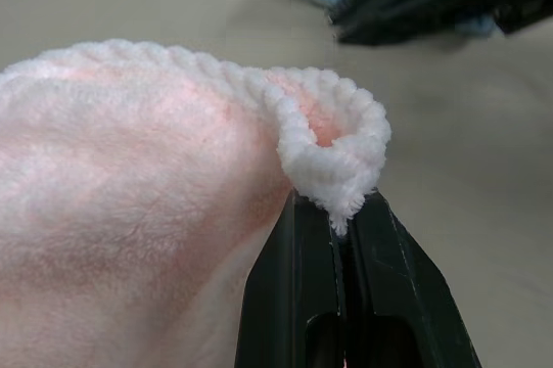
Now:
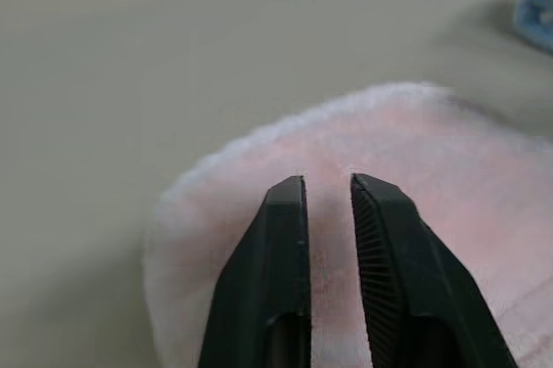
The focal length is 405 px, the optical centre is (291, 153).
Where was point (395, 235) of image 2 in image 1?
on the gripper
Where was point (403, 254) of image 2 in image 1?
on the gripper
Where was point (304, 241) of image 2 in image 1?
on the gripper
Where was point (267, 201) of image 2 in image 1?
on the gripper
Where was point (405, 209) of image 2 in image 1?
on the gripper
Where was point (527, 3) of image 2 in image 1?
out of view
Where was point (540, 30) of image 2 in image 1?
out of view
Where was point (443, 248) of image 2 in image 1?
on the gripper
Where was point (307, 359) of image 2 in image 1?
on the gripper
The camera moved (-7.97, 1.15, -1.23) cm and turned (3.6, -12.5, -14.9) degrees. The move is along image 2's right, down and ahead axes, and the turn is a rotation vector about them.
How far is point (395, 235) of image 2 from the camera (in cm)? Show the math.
Same point in image 1: it moves with the camera, so can't triangulate
Depth by eye: about 6.9 cm
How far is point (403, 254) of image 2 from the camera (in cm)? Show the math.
Same point in image 1: it moves with the camera, so can't triangulate
Depth by eye: about 6.6 cm
